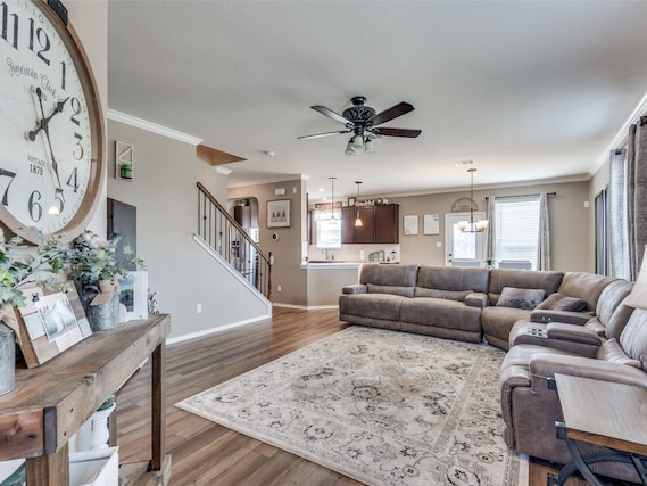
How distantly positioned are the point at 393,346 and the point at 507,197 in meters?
5.00

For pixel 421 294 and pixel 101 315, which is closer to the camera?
pixel 101 315

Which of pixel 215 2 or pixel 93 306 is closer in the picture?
pixel 93 306

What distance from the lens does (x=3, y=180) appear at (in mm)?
950

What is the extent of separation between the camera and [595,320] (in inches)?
112

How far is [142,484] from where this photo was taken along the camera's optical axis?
1.30m

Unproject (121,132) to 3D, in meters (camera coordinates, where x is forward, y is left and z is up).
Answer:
(3.70, 2.23, 1.22)

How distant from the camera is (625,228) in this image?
11.0 feet

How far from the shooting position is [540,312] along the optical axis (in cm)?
321

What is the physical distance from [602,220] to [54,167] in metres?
6.77

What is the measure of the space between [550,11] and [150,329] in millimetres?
2683

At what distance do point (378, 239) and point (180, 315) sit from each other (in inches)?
215

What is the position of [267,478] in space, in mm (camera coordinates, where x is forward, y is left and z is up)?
(1807, 303, -1301)

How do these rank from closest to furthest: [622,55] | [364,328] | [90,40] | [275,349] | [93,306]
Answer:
[93,306], [90,40], [622,55], [275,349], [364,328]

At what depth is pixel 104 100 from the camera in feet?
4.66

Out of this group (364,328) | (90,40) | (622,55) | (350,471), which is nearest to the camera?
(90,40)

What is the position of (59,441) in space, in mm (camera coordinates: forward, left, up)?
(634, 494, -372)

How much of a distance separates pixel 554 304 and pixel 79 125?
13.9 feet

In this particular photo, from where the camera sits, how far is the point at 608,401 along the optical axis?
1.34m

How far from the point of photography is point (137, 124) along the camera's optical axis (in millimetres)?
3812

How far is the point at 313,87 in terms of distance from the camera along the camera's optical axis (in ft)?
9.32

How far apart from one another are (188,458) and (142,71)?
2.86m

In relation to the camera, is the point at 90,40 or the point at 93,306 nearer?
the point at 93,306
